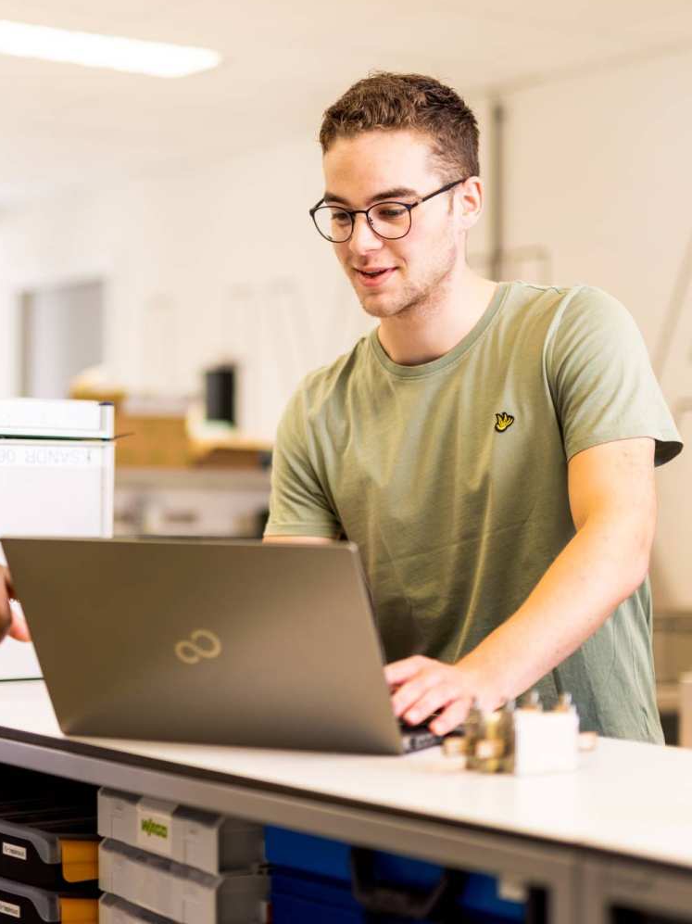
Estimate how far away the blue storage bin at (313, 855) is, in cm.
136.9
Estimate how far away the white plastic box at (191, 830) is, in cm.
143.2
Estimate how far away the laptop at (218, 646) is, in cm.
131.9
